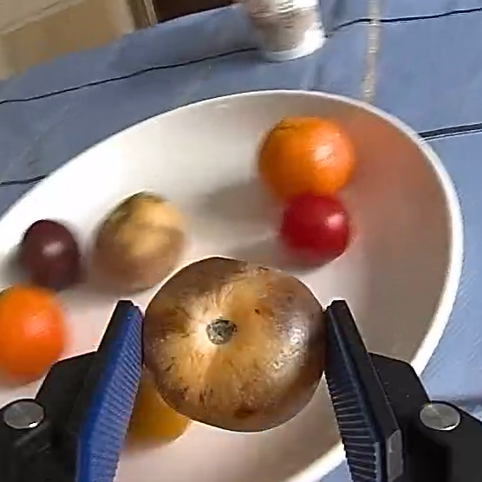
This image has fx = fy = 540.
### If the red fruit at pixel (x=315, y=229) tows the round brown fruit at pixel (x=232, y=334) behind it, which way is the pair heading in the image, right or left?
Right

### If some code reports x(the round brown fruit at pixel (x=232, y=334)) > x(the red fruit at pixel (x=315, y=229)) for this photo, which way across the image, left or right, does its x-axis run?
Left

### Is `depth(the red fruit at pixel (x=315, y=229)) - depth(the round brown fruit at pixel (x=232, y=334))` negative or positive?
Positive

